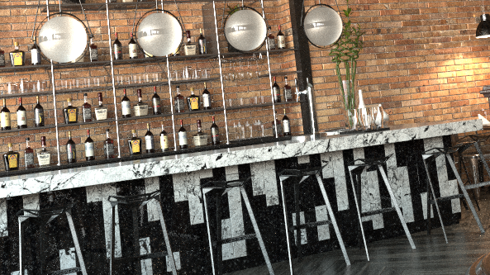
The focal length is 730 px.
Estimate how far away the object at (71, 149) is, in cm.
695.6
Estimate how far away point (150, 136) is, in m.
7.303
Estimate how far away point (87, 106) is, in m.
7.061
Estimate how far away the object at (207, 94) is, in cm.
768.7
